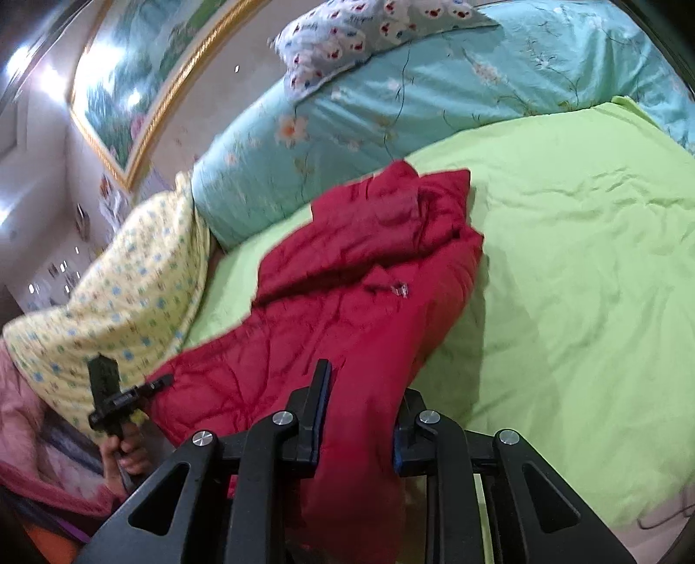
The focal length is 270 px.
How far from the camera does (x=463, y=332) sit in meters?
0.245

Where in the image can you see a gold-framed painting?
(143, 82)

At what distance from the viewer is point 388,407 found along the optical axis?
88 millimetres

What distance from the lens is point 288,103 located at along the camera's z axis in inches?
22.23

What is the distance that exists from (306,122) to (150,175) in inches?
46.95

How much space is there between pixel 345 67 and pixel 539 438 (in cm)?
78.9

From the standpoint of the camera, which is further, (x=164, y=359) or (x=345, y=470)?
(x=164, y=359)

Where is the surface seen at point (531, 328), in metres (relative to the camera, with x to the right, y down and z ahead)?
(0.160, 0.028, 0.201)

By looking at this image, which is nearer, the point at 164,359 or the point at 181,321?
the point at 164,359

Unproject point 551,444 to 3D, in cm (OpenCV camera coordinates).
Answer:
(13.8, 10.2, 12.6)

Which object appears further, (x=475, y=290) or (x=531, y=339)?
(x=475, y=290)

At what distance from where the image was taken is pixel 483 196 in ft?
1.247

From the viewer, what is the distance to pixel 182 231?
817 mm

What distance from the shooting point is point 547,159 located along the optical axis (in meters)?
0.331

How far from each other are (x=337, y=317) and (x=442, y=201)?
0.229m

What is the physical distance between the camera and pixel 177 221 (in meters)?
0.825

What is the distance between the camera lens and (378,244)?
14.91 inches

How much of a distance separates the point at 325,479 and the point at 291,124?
0.770 metres
